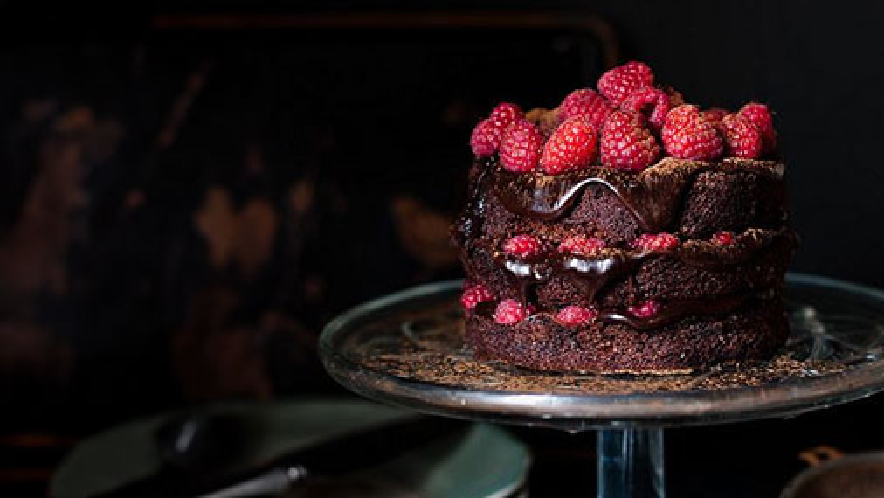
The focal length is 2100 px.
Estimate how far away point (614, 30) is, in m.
1.128
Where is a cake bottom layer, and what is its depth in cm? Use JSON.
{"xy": [633, 345], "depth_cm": 90.2}
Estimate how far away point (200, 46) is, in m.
1.148
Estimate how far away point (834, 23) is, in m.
1.108
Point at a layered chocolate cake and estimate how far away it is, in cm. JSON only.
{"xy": [626, 235], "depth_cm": 89.0}
